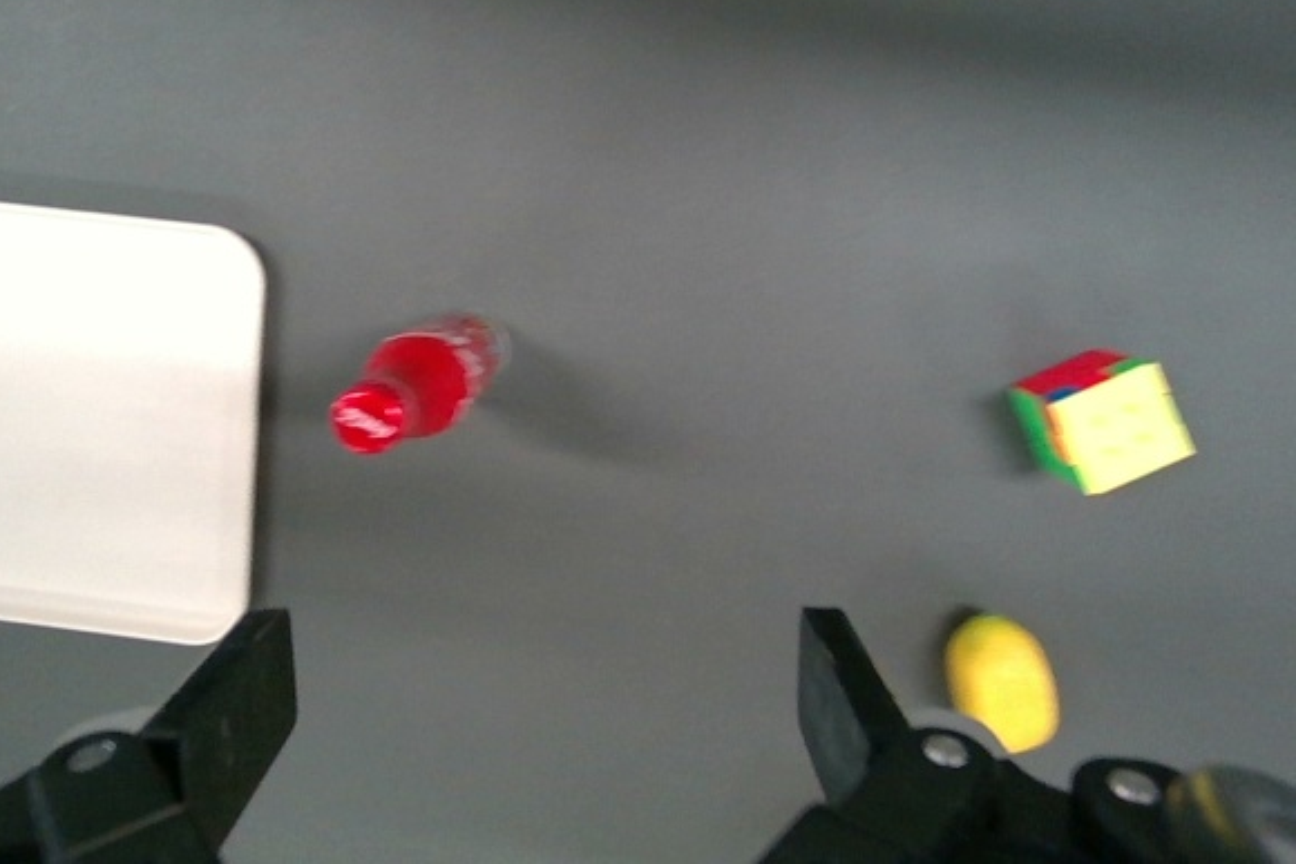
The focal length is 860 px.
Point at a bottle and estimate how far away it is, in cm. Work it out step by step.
Position in the image: (430, 371)
Endpoints: (380, 344), (456, 420)
Size in pixels = √((456 − 380)² + (420 − 344)²) = 107 px
Actual size ≈ 5.0 cm
Distance from the camera = focal length × actual size ÷ size in pixels = 860 × 5.0 ÷ 107 = 40.2 cm
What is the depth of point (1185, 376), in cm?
50.4
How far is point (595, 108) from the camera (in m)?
0.500
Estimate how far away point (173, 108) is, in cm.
50.6
